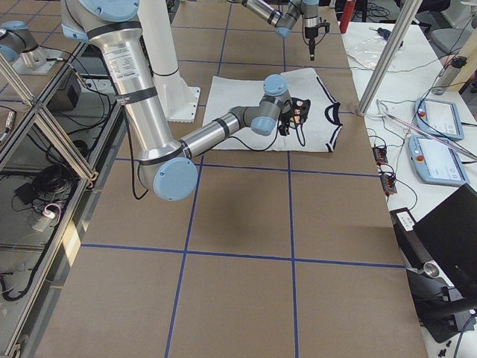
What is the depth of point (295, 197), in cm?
115.6
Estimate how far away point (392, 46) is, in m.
1.124
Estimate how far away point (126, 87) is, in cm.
61.3
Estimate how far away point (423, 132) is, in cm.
148.4
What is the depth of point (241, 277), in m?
0.973
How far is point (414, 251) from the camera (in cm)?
107.6
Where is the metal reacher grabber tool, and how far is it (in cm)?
(382, 109), 162.1 cm
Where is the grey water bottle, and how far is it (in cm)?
(451, 67), 161.9 cm
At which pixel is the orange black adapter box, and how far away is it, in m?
(379, 153), 1.384 m
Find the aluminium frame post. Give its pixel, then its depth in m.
(405, 15), 1.028 m
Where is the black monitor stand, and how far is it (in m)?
(442, 309), 0.907 m
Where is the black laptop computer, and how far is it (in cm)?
(446, 235), 88.2 cm
